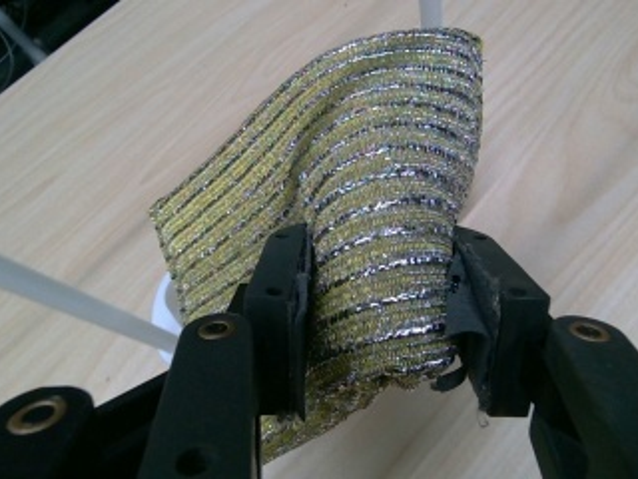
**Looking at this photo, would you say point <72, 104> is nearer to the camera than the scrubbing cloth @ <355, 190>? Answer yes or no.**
no

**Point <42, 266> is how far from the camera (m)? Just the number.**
0.248

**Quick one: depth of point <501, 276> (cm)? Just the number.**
7.8

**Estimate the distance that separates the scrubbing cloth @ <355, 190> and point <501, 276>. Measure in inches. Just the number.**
1.4

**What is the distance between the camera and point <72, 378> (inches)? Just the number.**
8.4

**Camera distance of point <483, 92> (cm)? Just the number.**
22.2

